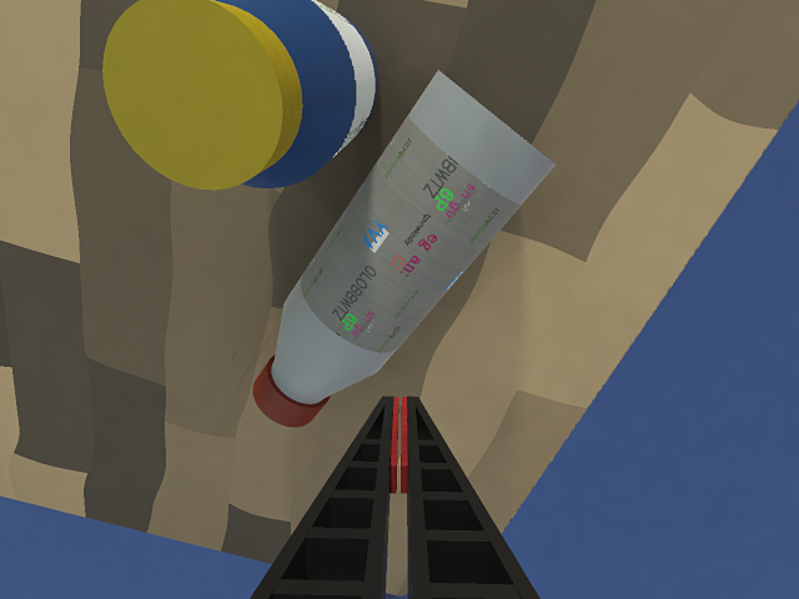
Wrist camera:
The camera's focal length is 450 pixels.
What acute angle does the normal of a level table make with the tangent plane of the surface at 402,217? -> 69°
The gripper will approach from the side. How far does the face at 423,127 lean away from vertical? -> 39°
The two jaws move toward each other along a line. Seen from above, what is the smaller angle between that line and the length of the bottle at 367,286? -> 56°
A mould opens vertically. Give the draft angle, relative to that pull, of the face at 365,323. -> 84°
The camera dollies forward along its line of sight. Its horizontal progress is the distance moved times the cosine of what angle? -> 62°
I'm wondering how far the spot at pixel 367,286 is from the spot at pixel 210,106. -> 76mm
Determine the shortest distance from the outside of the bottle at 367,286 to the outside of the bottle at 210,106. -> 10mm
